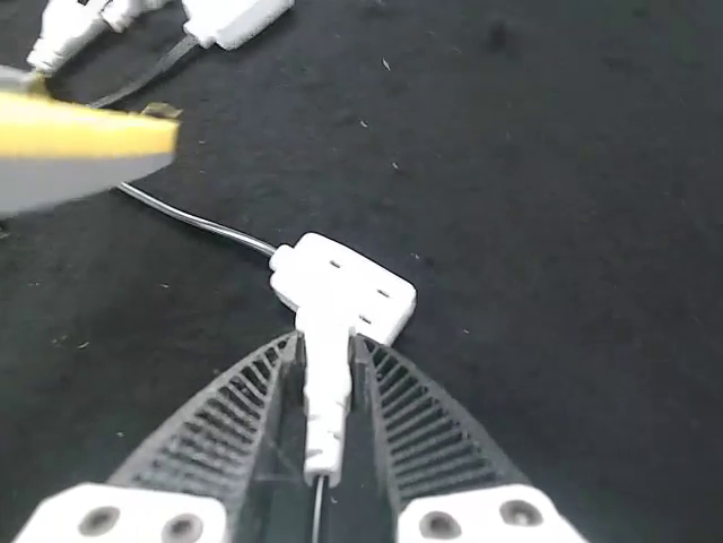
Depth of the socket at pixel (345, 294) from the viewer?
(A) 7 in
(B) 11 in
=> (A)
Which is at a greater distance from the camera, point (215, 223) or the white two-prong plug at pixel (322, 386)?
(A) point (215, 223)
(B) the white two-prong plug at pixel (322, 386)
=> (A)
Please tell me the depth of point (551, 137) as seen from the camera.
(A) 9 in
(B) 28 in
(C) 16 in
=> (A)
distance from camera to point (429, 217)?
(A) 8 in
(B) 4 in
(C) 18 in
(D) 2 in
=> (A)
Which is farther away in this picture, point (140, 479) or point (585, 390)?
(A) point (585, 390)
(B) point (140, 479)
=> (A)
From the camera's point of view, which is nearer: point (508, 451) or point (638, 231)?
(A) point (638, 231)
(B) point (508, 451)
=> (B)
